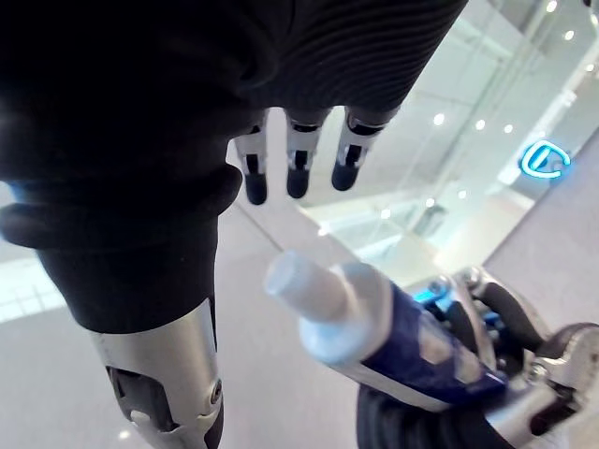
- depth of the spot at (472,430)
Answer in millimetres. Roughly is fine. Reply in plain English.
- Depth: 110 millimeters.
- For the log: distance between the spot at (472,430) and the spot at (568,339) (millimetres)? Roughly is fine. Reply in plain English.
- They're about 50 millimeters apart.
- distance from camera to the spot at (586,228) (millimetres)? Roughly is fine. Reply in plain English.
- About 479 millimeters.
